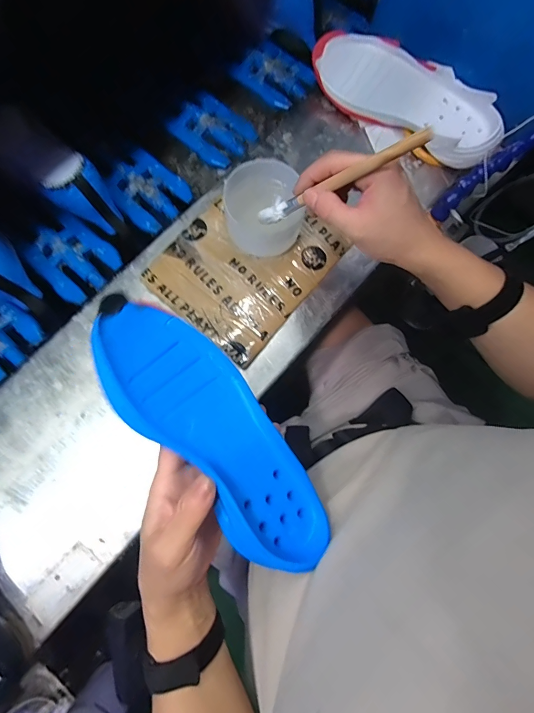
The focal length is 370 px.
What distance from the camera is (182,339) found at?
31.3cm

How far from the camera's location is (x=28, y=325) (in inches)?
19.60

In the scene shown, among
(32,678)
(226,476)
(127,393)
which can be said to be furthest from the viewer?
(32,678)

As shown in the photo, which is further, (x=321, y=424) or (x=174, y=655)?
(x=321, y=424)

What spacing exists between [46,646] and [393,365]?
23.84 inches

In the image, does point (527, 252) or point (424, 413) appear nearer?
point (424, 413)

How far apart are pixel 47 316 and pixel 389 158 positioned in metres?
0.432

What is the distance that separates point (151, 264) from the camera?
0.474 meters

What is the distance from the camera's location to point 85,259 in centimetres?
50.6

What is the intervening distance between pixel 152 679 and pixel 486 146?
0.665 metres

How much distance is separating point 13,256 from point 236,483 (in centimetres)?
39.2

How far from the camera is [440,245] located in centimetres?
33.0

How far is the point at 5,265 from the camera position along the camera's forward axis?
0.434 metres

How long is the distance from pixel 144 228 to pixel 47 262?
0.138 m

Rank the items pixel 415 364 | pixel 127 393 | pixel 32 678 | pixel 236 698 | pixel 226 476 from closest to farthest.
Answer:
pixel 127 393 < pixel 226 476 < pixel 236 698 < pixel 32 678 < pixel 415 364

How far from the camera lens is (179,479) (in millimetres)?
310

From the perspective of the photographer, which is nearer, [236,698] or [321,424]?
[236,698]

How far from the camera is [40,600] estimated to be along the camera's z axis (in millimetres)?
409

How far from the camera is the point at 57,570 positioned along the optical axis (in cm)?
41.3

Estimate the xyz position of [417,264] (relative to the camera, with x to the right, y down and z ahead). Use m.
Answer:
(0.137, -0.084, 0.339)

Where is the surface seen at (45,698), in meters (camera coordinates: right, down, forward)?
(-0.257, 0.396, 0.431)

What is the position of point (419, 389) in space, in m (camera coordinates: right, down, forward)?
(0.244, 0.052, 0.597)

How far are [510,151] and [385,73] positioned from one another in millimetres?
218
